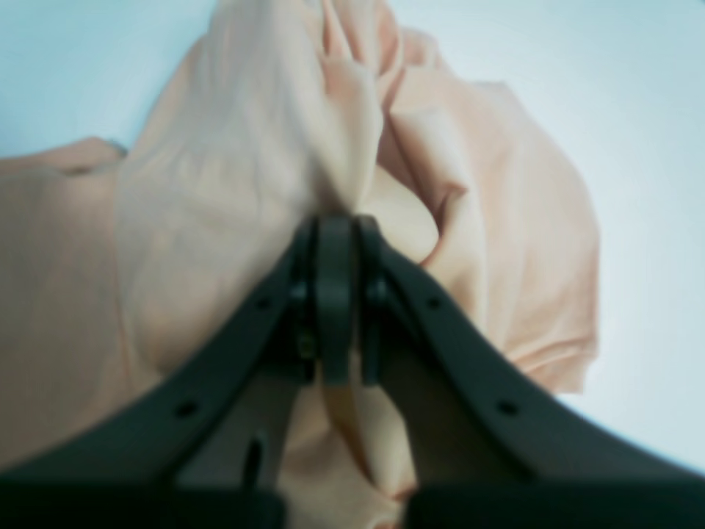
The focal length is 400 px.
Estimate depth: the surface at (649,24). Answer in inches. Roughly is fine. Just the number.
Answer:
15
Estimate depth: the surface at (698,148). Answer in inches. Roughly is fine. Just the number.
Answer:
14
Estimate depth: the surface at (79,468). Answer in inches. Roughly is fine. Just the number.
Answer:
2
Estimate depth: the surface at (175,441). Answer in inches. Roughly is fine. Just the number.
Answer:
2
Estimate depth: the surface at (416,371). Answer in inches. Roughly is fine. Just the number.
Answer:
3
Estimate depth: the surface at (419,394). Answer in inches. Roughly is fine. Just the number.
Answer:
3
